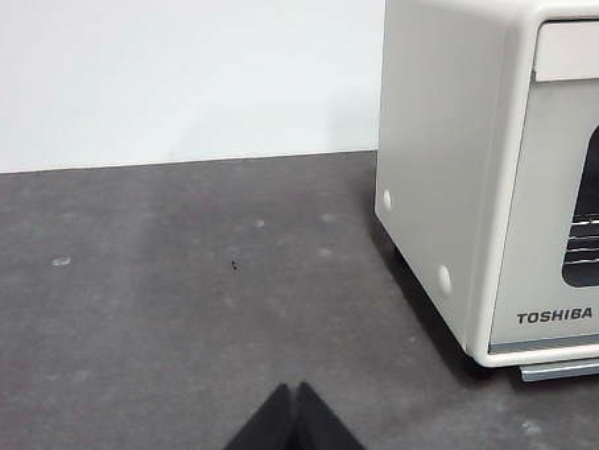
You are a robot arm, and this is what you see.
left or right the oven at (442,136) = right
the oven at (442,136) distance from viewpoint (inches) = 13
